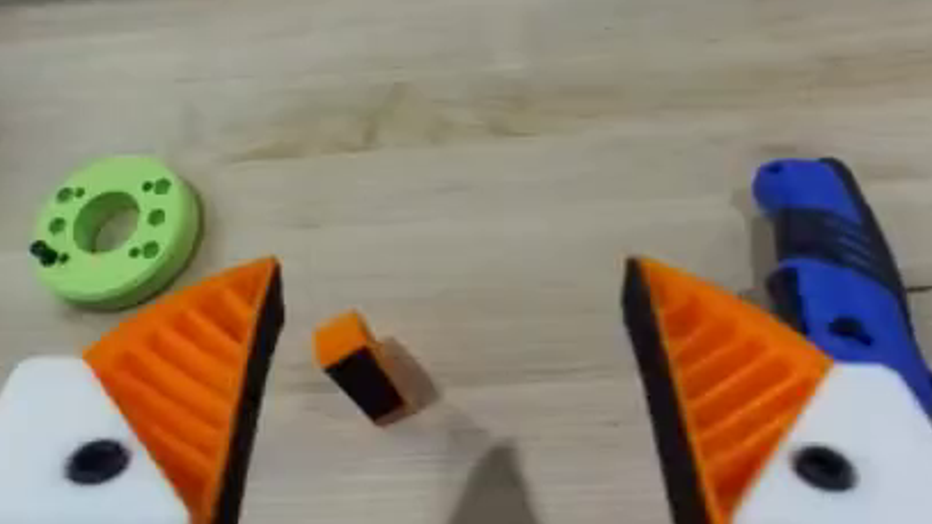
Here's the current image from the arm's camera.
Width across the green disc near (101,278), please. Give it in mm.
85
